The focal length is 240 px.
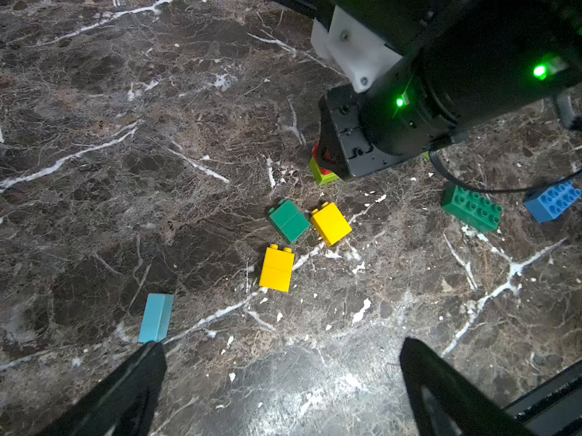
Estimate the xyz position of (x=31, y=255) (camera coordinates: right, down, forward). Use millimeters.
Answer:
(-268, 36, 239)

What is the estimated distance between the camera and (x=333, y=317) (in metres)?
0.276

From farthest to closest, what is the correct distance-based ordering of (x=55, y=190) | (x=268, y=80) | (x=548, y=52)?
(x=268, y=80) > (x=55, y=190) > (x=548, y=52)

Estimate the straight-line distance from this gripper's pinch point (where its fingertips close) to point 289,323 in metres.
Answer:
0.179

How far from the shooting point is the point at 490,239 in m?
0.337

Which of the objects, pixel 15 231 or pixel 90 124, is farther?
pixel 90 124

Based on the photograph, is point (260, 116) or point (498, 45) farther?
point (260, 116)

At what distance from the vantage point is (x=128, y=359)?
79 millimetres

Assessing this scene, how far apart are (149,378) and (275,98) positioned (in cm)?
33.3

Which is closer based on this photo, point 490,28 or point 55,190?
point 490,28

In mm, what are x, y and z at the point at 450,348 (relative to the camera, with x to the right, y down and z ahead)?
(180, 138, 290)

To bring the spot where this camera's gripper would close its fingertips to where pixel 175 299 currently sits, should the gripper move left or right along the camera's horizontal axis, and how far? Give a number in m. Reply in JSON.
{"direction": "left", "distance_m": 0.117}

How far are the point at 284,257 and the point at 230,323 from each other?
0.279 feet

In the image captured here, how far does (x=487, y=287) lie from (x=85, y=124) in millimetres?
530

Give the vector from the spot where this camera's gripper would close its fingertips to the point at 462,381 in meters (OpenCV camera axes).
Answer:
(0.053, -0.004, -0.023)

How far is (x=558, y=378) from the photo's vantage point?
30.2cm

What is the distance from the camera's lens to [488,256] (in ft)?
1.083

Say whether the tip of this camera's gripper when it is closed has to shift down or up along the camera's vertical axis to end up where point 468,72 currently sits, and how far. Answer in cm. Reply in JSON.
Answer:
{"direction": "up", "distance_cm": 11.0}

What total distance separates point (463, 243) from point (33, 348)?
0.485m

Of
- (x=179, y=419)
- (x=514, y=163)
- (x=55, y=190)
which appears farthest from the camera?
(x=514, y=163)

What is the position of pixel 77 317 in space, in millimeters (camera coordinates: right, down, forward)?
(-211, 91, 233)

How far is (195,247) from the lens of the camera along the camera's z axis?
10.60 inches

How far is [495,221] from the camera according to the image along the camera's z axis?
0.320 metres

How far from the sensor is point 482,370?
0.950 ft

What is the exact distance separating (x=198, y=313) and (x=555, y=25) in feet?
0.971

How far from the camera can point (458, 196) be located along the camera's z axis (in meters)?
0.320

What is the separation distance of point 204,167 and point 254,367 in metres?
0.217
